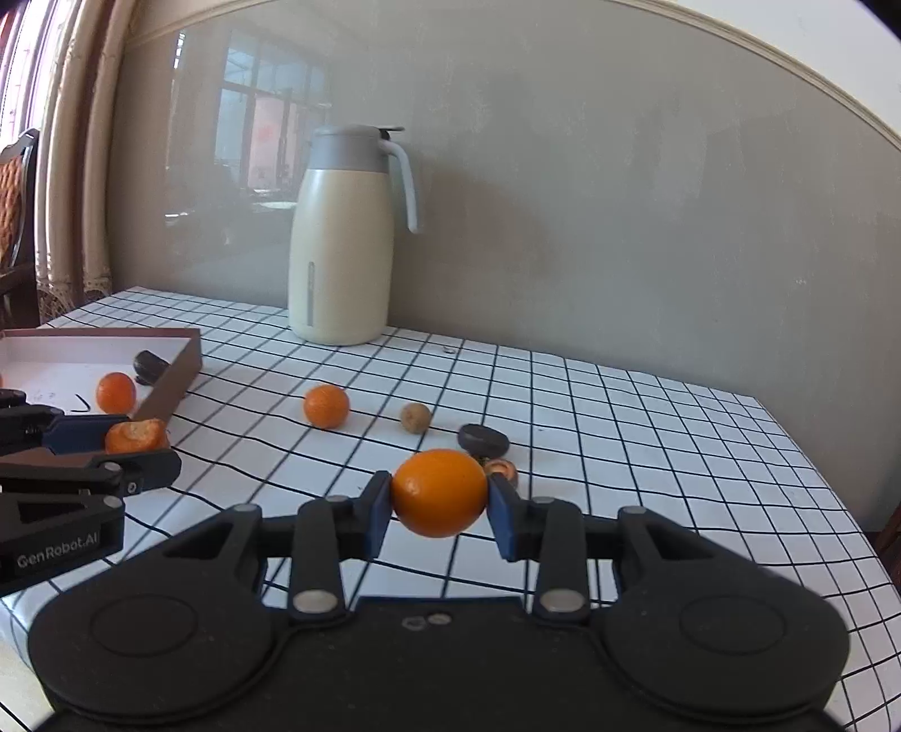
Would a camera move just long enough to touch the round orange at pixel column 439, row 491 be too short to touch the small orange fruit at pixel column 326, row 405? Yes
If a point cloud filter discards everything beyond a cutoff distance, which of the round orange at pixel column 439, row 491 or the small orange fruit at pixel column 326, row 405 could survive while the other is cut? The round orange
